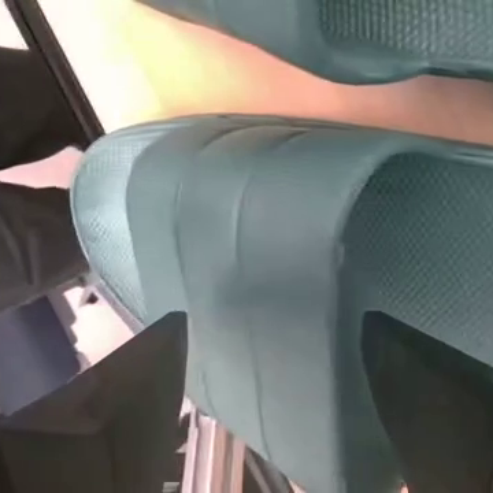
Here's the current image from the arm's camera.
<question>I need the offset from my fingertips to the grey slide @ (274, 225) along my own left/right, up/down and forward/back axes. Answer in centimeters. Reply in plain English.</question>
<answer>Your fingertips get to the grey slide @ (274, 225) if you move the hand 0.2 cm left, 2.4 cm up and 0.2 cm forward.</answer>
